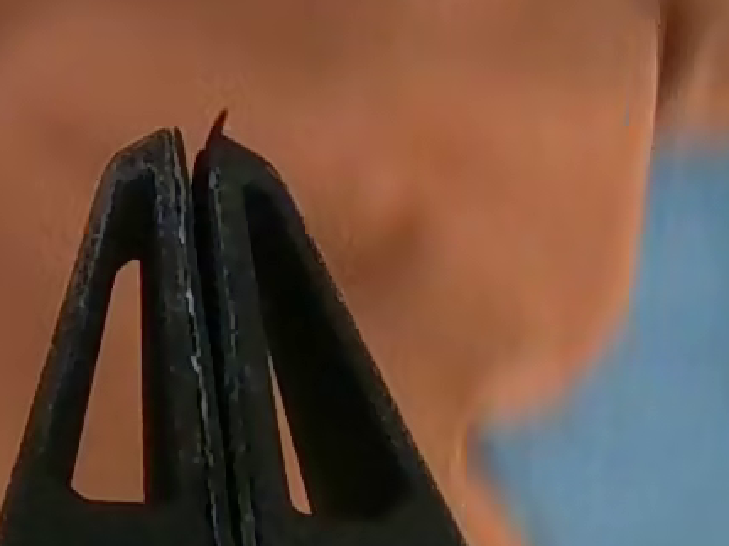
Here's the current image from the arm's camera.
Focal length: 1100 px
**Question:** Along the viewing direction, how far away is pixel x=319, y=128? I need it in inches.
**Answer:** 9.5

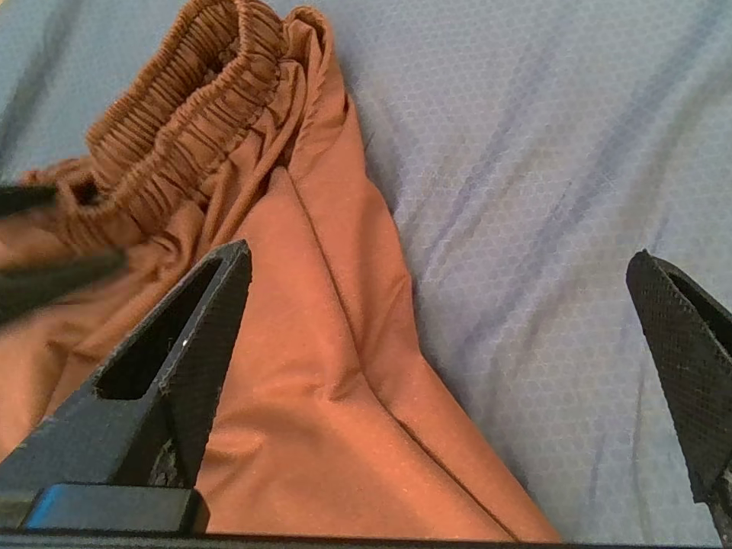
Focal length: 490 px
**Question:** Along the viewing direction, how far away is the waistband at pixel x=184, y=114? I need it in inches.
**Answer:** 11.5

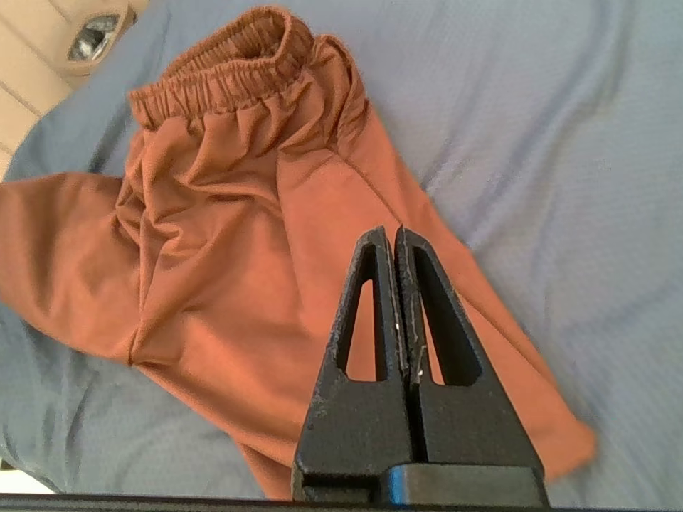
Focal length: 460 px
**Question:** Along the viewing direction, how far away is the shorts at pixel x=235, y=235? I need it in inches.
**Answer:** 16.3

